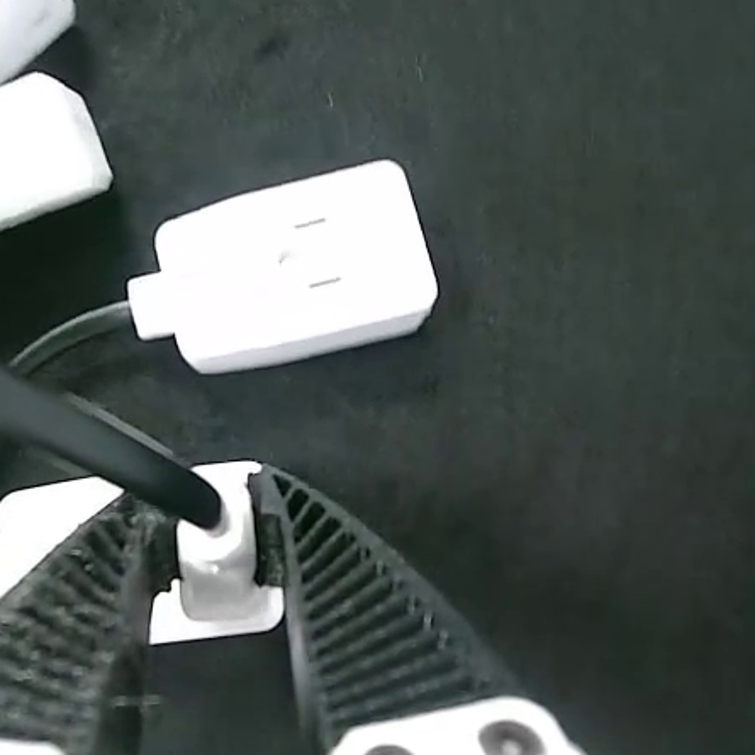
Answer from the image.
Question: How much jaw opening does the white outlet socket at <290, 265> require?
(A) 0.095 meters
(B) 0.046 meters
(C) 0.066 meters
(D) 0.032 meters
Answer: D

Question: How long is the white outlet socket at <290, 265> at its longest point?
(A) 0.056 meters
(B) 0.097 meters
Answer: A

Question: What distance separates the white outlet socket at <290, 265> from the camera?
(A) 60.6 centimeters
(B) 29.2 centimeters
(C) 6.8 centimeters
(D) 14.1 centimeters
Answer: D

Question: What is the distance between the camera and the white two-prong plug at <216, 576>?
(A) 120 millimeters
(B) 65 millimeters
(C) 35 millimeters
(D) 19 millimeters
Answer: A

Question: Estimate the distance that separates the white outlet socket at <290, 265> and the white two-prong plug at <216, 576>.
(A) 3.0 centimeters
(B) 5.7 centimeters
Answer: B

